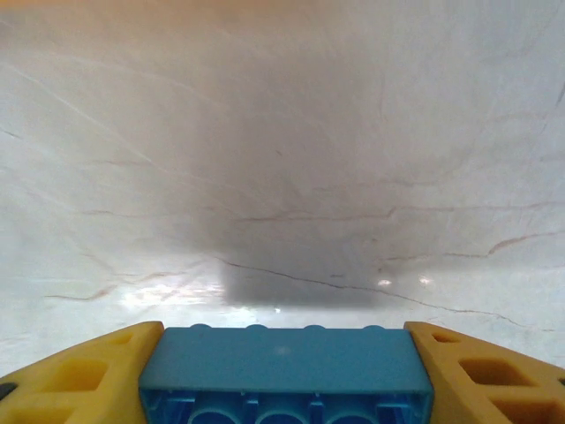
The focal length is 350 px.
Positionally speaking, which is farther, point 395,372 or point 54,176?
point 54,176

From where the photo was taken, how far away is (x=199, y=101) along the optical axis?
0.10 m

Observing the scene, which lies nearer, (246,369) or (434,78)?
(246,369)

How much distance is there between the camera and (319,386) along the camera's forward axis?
0.07 meters

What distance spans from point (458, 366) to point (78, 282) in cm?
12.4

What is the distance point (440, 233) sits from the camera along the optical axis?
109 millimetres

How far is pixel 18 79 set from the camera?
0.346 ft

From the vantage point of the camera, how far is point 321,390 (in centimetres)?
6.5

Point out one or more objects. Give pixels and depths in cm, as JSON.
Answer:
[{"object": "blue lego", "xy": [285, 362], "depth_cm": 7.1}]

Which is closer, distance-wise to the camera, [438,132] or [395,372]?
[395,372]

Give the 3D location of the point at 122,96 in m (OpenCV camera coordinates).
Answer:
(-0.047, -0.035, 0.105)

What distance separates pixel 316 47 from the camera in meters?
0.10

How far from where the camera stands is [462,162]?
0.335ft

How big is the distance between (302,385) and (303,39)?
0.283 ft

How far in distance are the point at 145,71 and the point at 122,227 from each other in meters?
0.05

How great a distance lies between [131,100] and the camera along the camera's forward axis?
0.10 metres

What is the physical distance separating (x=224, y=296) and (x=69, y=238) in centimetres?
5.8

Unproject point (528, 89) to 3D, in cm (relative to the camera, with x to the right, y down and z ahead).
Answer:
(6.9, -3.4, 9.5)
